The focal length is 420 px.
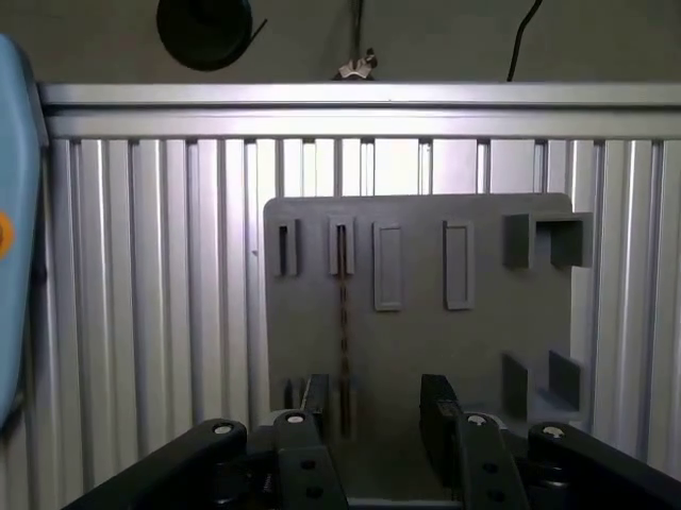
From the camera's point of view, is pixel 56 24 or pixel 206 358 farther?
pixel 56 24

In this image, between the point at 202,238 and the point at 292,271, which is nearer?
the point at 292,271

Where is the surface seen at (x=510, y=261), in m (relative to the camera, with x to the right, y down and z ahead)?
(0.110, 0.002, 0.272)

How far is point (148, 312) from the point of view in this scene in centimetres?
29.1

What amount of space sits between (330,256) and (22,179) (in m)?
0.19

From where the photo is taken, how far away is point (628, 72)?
1.08 meters

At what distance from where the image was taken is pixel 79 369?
0.961 feet

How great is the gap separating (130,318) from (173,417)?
7.6 centimetres

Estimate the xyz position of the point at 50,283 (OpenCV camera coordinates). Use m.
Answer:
(-0.202, 0.017, 0.290)

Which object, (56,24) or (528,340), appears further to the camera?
(56,24)

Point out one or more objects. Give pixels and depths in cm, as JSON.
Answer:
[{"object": "grey plastic tray", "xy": [427, 350], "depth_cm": 28.5}]

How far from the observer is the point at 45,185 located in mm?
285

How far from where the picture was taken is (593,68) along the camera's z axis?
1.07 metres

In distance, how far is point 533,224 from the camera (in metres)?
0.24

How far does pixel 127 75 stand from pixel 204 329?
1075mm

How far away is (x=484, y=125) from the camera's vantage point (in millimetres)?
284

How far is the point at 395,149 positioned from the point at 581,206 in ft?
0.44

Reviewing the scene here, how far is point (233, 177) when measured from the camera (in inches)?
11.24
